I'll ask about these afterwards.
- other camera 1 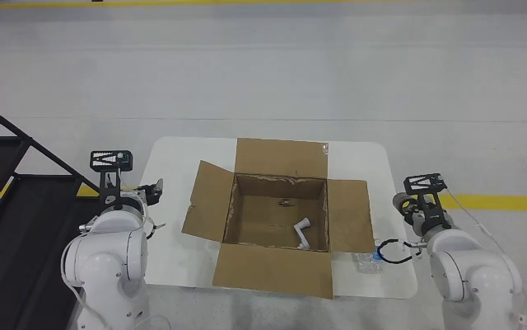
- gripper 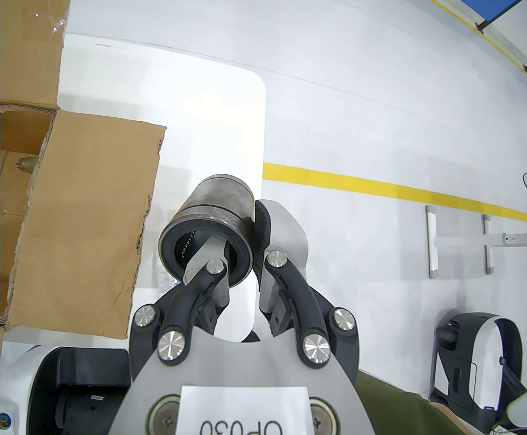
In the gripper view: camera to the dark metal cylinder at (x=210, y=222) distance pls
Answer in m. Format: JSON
{"value_m": 0.100}
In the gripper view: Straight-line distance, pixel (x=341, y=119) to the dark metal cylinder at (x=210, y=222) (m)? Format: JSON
{"value_m": 1.476}
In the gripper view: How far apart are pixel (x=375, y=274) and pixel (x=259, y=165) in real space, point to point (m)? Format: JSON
{"value_m": 1.130}
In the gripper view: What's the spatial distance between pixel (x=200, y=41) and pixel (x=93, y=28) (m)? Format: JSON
{"value_m": 0.569}
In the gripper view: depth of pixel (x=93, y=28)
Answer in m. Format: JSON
{"value_m": 0.986}
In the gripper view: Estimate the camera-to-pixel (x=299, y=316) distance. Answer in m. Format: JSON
{"value_m": 0.068}
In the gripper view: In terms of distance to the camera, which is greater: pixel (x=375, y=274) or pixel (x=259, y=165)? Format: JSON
{"value": "pixel (x=375, y=274)"}
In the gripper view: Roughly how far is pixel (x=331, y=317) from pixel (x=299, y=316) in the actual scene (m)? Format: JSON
{"value_m": 0.014}
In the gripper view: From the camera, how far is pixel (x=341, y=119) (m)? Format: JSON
{"value_m": 1.260}
